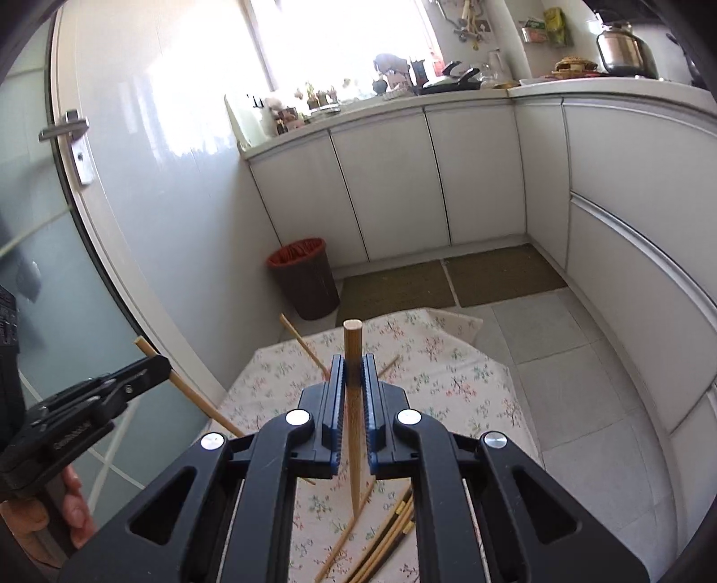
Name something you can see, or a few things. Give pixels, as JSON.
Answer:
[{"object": "glass door", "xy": [67, 224]}]

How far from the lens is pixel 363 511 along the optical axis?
31.4cm

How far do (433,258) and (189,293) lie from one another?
108.6 cm

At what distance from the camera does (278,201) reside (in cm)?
120.4

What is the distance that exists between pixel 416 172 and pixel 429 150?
0.370 ft

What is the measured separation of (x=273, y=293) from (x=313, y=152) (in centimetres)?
64.3

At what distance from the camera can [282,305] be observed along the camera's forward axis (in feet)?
4.12

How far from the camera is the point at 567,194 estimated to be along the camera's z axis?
2.259ft

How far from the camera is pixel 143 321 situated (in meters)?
0.43

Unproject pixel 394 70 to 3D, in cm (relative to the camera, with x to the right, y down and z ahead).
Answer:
(21.8, -119.4, 109.2)

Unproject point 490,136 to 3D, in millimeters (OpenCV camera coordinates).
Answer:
(580, -675, 918)

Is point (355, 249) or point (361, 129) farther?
point (355, 249)

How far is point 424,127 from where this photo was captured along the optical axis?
3.111ft

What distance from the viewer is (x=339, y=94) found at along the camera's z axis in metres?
1.37

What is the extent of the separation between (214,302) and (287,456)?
34.01 inches

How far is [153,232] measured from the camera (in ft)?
1.93

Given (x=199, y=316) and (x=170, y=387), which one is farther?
(x=199, y=316)

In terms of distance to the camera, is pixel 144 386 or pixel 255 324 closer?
pixel 144 386
